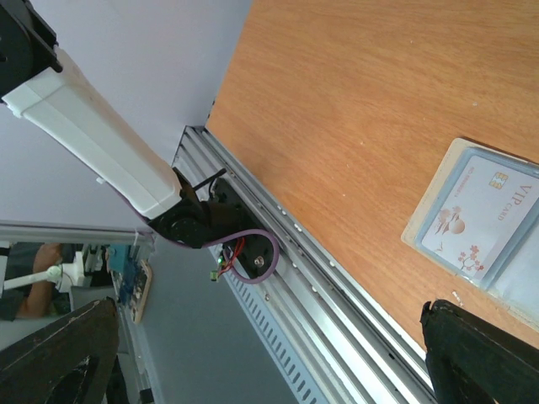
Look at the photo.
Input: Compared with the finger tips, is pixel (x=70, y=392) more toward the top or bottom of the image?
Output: Pixel (x=70, y=392) is closer to the bottom edge than the finger tips.
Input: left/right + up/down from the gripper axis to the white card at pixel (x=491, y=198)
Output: Go 0.170 meters right and 0.037 meters down.
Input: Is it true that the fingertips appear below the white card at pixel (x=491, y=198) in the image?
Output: Yes.
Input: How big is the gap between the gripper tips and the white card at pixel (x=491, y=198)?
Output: 0.235 meters, roughly.
